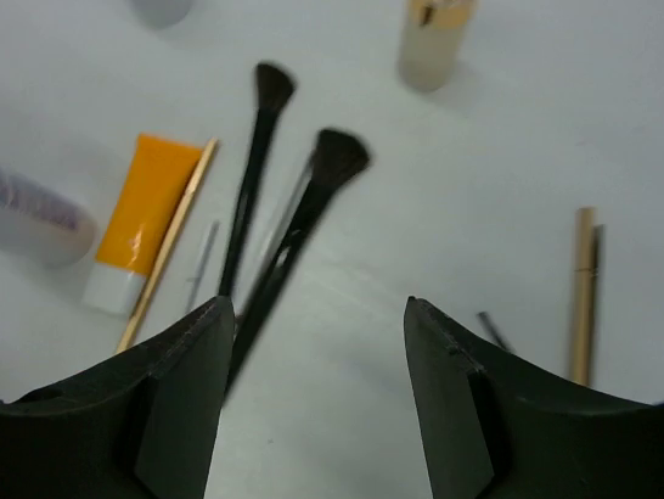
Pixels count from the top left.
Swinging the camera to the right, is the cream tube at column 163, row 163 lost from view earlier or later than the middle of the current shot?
earlier
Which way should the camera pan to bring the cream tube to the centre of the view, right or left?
left
